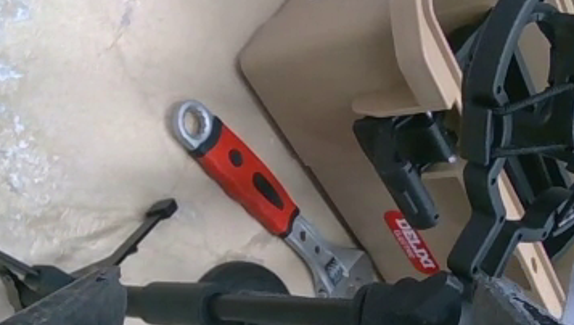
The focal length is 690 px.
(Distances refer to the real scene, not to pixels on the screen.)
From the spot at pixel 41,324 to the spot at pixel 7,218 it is 11.6 in.
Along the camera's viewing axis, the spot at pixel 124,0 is 17.8 in out.
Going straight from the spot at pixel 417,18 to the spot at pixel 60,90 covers 8.3 in.
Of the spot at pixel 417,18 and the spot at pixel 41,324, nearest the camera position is the spot at pixel 41,324.
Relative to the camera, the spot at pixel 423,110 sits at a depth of 16.4 in.
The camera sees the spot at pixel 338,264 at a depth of 22.7 in.
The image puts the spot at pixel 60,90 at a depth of 16.2 in.
